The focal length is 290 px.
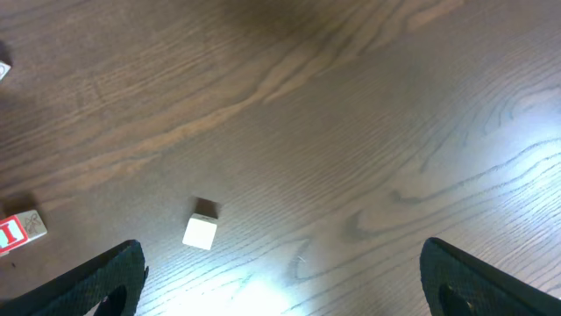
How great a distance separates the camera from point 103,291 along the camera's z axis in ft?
0.254

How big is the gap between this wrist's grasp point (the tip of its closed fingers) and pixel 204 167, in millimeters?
266

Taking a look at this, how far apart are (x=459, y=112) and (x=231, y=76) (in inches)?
12.54

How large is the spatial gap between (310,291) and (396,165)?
20.0 centimetres

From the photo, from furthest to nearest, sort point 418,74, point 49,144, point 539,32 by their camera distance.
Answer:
point 539,32 > point 418,74 > point 49,144

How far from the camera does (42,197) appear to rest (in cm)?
31.8

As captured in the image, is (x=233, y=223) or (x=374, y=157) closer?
(x=233, y=223)

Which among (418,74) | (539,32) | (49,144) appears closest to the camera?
(49,144)

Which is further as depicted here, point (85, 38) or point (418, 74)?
point (418, 74)

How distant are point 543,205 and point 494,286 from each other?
49.7 cm

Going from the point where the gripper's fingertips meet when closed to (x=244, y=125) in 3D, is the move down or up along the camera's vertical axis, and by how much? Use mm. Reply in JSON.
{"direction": "up", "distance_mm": 73}

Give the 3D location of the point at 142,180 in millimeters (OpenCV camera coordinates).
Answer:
(-160, 28, 334)

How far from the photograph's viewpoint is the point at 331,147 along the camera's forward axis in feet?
1.210

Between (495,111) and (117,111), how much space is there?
20.00 inches

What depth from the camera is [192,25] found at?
1.130ft

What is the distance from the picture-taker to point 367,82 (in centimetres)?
37.7

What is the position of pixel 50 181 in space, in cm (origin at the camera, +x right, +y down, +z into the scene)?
(-25.8, 2.8, 31.9)

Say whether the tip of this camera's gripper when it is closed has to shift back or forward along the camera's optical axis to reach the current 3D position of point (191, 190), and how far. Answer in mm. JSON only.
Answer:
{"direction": "forward", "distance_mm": 248}

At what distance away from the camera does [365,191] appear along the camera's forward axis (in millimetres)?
375

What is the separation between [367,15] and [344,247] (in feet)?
1.015

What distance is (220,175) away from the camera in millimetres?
348

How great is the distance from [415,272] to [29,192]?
0.486 metres

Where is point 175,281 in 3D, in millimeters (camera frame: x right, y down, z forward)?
(-122, 149, 339)

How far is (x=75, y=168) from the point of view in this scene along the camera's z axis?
32.3 centimetres

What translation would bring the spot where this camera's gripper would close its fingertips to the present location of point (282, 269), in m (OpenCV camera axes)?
(0.006, 0.106, 0.263)

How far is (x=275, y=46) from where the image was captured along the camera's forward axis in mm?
359

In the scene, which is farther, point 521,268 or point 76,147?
point 521,268
